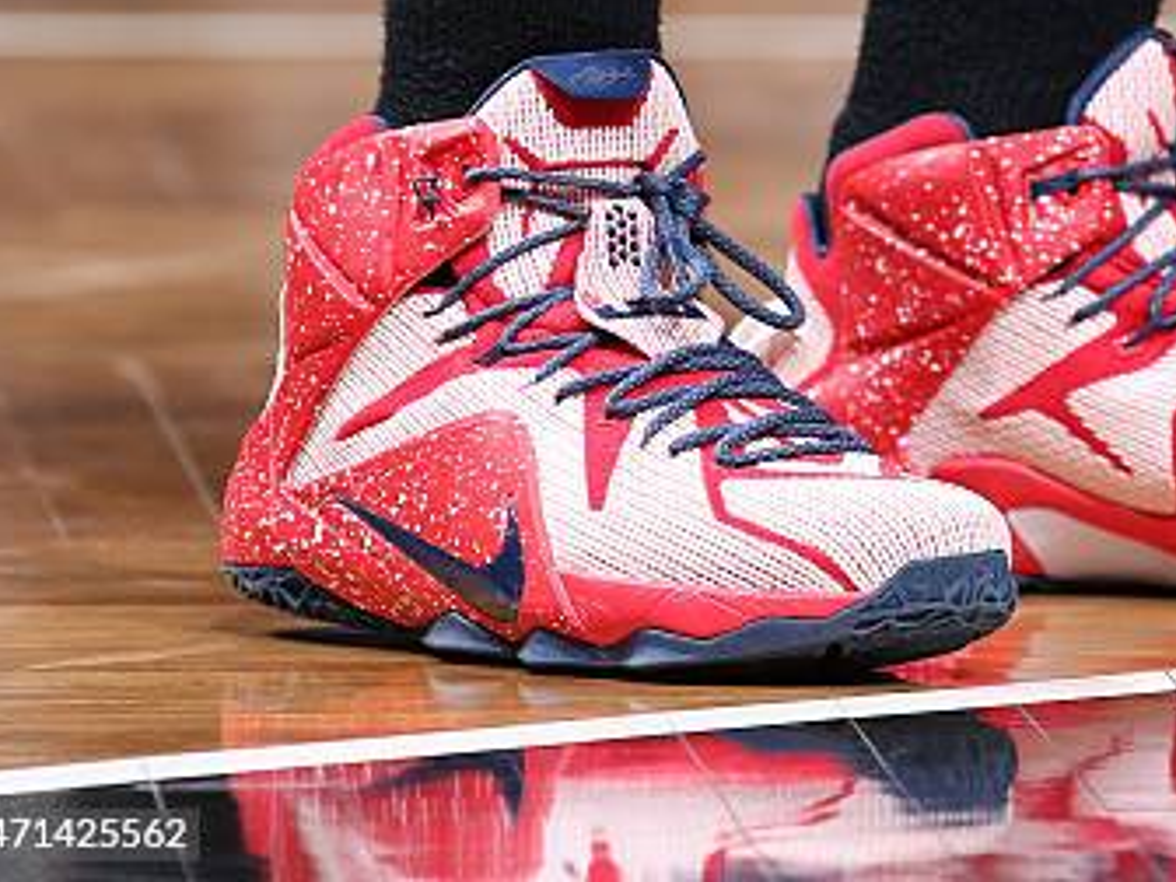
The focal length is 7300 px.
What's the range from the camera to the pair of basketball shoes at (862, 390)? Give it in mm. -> 2524 mm
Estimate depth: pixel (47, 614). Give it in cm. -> 243.1 cm
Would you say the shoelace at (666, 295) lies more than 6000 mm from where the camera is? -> no
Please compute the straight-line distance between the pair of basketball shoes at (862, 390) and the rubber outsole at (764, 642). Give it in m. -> 0.217 m
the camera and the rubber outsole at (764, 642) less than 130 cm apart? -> no
